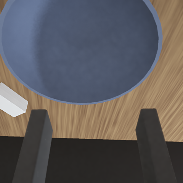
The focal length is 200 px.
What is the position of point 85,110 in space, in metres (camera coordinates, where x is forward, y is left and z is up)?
(0.299, 0.009, -0.028)

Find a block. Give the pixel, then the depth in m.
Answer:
[6, 99], 0.247 m

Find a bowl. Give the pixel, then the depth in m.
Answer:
(80, 47), 0.209 m

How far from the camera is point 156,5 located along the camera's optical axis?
181 millimetres

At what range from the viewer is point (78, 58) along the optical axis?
21.6cm

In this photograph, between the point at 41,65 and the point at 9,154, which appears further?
the point at 9,154

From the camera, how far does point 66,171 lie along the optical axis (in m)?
0.60

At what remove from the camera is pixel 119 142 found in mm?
685

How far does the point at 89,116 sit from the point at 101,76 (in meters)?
0.11

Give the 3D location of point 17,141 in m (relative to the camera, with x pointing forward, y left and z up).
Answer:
(0.642, 0.237, -0.161)

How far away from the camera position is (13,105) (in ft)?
0.84

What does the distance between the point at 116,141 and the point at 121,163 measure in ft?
0.26

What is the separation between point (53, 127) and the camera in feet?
1.09

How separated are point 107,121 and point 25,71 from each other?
0.577ft

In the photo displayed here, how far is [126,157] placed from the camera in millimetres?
652

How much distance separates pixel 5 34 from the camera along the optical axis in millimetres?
154

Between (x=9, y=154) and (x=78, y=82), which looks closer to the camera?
(x=78, y=82)

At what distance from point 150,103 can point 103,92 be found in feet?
0.37
